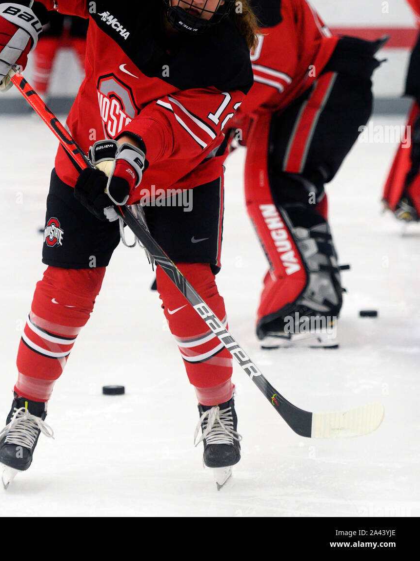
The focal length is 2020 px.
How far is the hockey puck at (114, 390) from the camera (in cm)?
457.8
